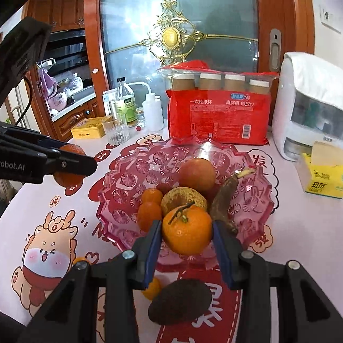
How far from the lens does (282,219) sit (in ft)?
0.778

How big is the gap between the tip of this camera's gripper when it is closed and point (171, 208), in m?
0.103

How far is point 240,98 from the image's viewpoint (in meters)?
0.349

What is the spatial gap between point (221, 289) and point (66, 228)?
1.032 ft

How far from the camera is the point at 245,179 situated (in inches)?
10.35

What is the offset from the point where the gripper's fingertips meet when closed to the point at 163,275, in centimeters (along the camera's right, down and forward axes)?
(-2.8, 10.6, 7.4)

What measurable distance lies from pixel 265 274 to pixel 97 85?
32.15 inches

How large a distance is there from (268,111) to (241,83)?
0.110 metres

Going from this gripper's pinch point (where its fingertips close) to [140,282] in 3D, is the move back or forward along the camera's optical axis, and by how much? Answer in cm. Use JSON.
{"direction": "back", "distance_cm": 6.2}

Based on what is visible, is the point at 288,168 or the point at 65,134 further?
the point at 65,134

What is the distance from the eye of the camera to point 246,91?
1.138 ft

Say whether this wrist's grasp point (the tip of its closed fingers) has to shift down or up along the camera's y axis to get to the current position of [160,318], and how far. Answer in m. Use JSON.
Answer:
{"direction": "down", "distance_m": 0.120}

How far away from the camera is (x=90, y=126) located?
22.12 inches

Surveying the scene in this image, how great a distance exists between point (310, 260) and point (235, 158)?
24.3 cm

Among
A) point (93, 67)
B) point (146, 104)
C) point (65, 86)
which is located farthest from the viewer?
point (65, 86)

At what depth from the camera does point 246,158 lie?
274 mm

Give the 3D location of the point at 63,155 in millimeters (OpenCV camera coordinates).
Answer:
(-91, -15, 112)

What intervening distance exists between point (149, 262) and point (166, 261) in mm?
98

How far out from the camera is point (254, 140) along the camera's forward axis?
0.411m

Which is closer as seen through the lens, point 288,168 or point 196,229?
point 196,229

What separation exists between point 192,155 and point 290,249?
10.64 inches

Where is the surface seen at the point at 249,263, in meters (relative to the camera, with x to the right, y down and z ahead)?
(0.038, 0.046, 0.064)

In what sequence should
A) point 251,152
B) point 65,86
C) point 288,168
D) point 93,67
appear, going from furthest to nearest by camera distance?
point 65,86 > point 93,67 > point 251,152 > point 288,168

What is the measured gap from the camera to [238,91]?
1.151ft

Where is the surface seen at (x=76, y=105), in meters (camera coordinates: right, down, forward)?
(-0.939, -0.645, 1.280)

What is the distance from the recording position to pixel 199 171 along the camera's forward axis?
26.8cm

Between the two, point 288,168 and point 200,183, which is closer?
point 200,183
